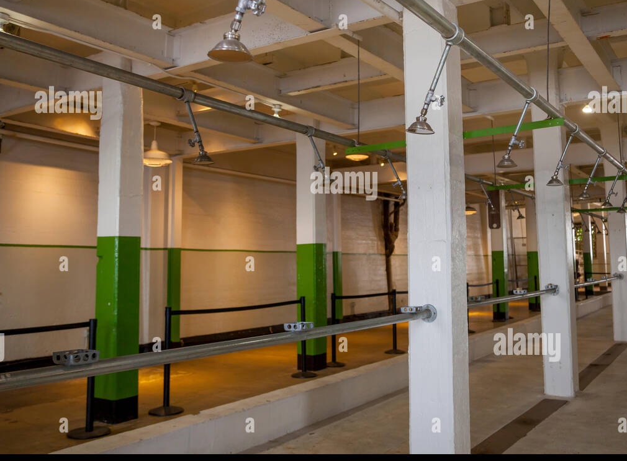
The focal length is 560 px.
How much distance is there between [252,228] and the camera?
36.6 feet

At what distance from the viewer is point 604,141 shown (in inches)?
342

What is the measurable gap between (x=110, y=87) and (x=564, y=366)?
5.41 m

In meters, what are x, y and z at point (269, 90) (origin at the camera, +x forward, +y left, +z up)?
(6.64, 0.52, 1.67)

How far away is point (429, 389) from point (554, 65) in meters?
4.26

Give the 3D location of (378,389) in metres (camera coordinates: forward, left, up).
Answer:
(6.38, -0.74, -1.81)

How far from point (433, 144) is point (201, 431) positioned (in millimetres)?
2849

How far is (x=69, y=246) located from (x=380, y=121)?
15.6 feet

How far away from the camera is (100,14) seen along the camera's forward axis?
4911 mm

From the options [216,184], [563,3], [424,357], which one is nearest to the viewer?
[424,357]

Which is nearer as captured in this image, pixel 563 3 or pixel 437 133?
pixel 437 133

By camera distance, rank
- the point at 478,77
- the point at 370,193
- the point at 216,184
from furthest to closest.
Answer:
the point at 370,193 > the point at 216,184 > the point at 478,77

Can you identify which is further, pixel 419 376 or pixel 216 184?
pixel 216 184

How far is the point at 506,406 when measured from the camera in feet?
18.0

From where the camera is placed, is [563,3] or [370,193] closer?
[563,3]

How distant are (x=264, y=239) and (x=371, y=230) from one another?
3.91 meters

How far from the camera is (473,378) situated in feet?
22.7

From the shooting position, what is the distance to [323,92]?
24.3 ft

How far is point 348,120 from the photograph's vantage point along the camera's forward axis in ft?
25.9

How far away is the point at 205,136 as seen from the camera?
889 centimetres

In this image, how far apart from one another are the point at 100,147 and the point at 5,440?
2718mm

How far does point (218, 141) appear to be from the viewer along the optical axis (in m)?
8.79

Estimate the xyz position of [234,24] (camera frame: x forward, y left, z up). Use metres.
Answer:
(1.76, 0.25, 0.65)
